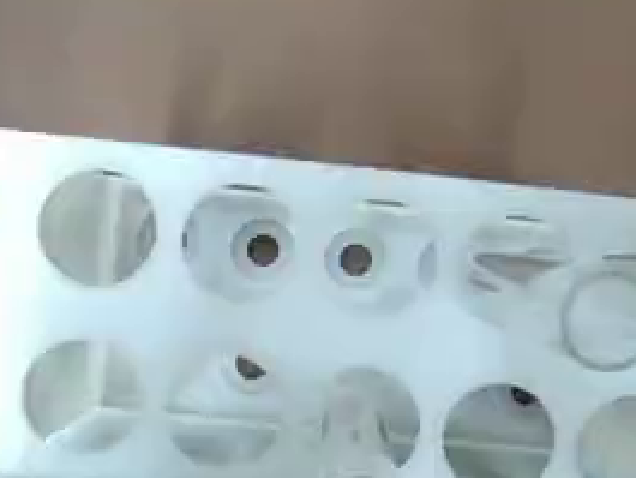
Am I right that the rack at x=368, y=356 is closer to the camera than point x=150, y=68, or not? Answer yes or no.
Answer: Yes.
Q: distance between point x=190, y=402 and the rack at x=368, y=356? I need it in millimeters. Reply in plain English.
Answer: In the real scene, point x=190, y=402 and the rack at x=368, y=356 are separated by 37 mm, point to point.
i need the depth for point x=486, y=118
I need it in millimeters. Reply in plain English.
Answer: The distance from the camera to point x=486, y=118 is 280 mm.
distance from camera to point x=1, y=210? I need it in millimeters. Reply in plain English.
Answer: The distance between the camera and point x=1, y=210 comes out to 188 mm.
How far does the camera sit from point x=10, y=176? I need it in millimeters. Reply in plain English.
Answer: The camera sees point x=10, y=176 at a depth of 188 mm.
